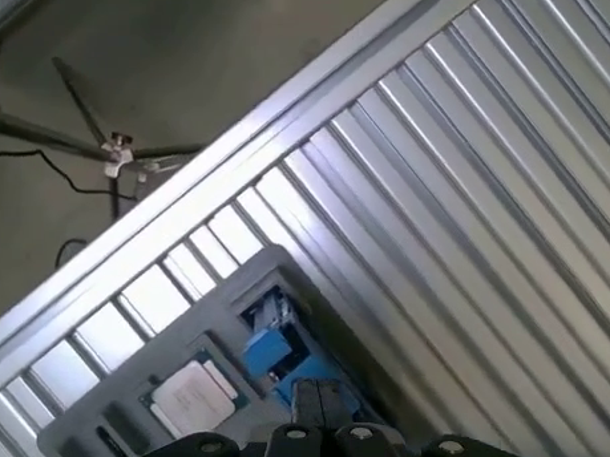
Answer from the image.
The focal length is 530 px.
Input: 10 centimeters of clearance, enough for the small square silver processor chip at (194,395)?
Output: Yes
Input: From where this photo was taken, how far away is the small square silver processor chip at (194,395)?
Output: Approximately 31.9 centimeters
